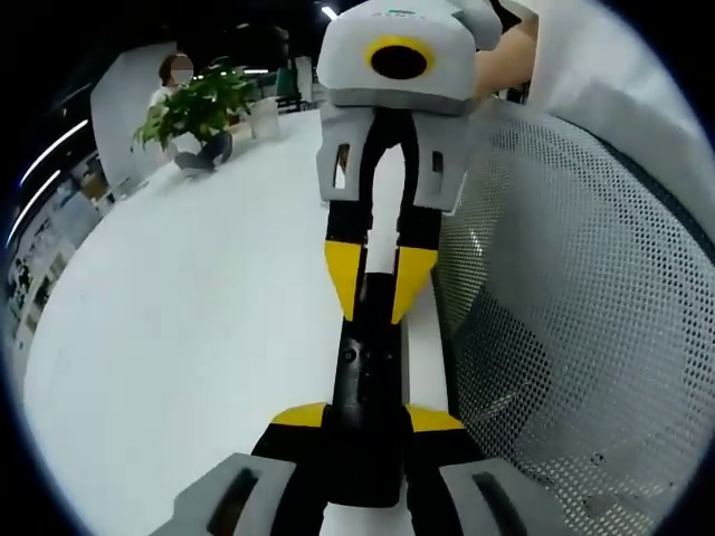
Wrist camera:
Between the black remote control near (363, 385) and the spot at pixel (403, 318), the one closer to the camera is the black remote control near (363, 385).
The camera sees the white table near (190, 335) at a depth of 15.8cm.
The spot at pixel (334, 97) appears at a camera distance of 10.1cm.
